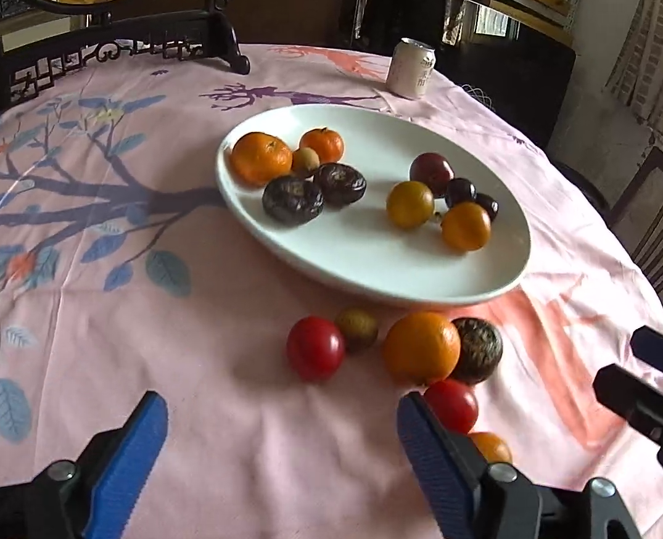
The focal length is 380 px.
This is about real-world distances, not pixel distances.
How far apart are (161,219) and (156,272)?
5.2 cm

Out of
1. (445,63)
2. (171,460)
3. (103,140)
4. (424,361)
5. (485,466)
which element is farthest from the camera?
(445,63)

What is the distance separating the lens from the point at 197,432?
0.158 meters

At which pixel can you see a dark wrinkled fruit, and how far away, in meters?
[477, 349], 0.203 meters

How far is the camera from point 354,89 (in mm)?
509

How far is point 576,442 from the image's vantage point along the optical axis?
193 millimetres

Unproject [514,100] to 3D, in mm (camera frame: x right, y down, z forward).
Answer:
(761, -688, 1306)

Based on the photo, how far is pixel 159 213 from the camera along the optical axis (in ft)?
0.831

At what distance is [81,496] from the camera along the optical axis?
56 mm

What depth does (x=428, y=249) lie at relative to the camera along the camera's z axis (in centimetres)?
27.7

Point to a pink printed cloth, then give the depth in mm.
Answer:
(33, 274), 193 mm

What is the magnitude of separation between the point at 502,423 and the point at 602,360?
0.131 m

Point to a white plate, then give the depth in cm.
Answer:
(378, 269), 25.1 cm

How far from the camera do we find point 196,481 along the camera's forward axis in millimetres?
141

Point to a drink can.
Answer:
(414, 68)

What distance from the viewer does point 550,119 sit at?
1.350 meters

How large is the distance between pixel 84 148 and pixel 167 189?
130 millimetres

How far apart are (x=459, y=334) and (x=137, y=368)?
17.9 centimetres

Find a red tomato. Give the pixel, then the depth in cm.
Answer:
(315, 348), 18.0 cm

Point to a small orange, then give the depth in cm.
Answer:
(492, 448), 15.5 cm

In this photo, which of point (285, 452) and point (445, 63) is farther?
point (445, 63)

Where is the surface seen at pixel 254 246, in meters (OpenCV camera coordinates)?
(-0.051, -0.016, 0.248)

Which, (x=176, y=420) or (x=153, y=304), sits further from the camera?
(x=153, y=304)
